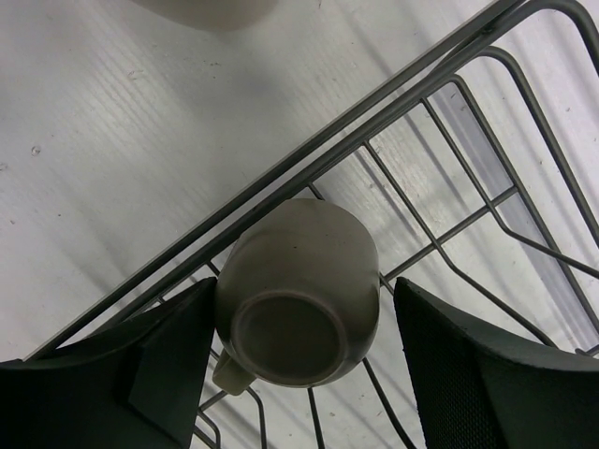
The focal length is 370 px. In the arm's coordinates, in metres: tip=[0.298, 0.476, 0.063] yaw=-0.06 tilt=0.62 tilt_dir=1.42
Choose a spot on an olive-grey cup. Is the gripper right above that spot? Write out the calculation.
Olive-grey cup: pixel (301, 282)
Where the gripper would land: (303, 274)
Gap right in the picture ≈ -0.003 m
Gap up in the picture ≈ 0.014 m (measured parallel to the ground, though from here the point appears below the landing spot)
Picture right, in the arm's axes = (cos(yaw), sin(yaw)) = (cos(-0.06), sin(-0.06)) = (0.998, -0.060)
Picture up, in the arm's axes = (-sin(yaw), cos(yaw)) = (0.060, 0.998)
Move = gap right × picture right + gap up × picture up = -0.003 × (0.998, -0.060) + 0.014 × (0.060, 0.998) = (-0.002, 0.014) m
Target = tip + move = (0.298, 0.476) + (-0.002, 0.014) = (0.296, 0.490) m
Distance to move = √((-0.002)² + 0.014²) = 0.014 m
Lined up (within 0.02 m)? 0.014 < 0.02, so yes
